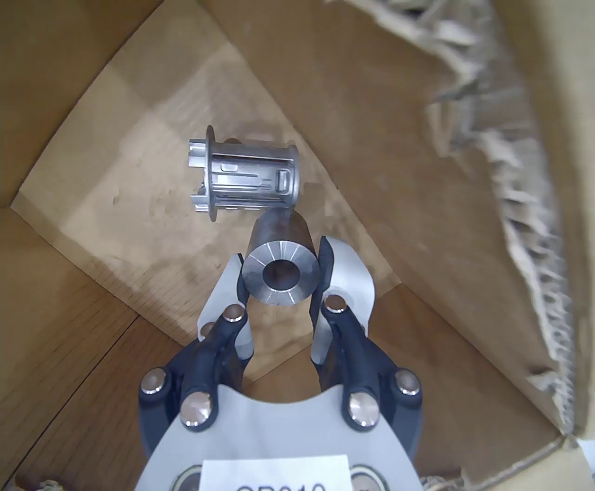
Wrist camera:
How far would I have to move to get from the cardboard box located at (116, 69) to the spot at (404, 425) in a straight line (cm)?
24.8 centimetres.
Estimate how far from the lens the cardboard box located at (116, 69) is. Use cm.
14.5 centimetres.
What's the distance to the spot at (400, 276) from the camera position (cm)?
20.8 centimetres.
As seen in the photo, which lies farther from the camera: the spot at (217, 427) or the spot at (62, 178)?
The spot at (62, 178).
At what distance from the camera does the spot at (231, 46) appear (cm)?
14.7 centimetres.
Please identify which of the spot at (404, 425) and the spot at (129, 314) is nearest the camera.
The spot at (404, 425).
